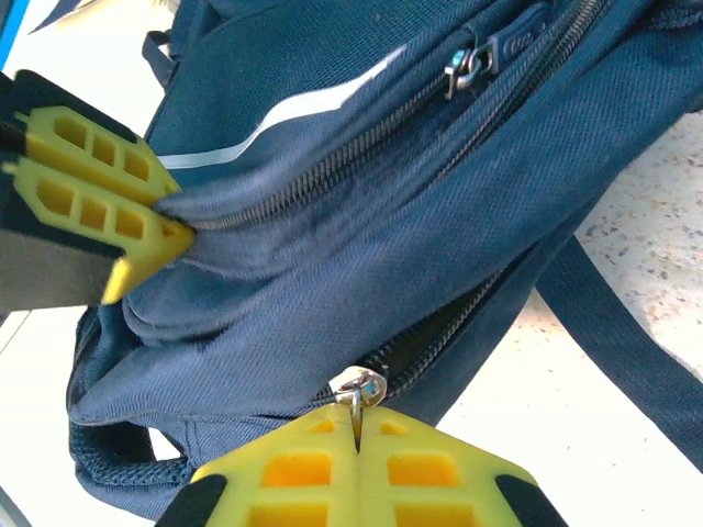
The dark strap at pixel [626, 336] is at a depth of 18 centimeters.
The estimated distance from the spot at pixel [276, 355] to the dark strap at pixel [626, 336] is 15 centimeters.
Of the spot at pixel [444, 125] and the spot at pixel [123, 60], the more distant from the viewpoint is the spot at pixel [123, 60].
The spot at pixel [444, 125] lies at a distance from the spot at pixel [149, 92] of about 37 centimeters.
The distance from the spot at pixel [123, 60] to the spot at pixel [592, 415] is 49 centimeters.
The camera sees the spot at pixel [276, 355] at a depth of 10 centimeters.
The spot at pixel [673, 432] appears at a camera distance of 16 centimeters.
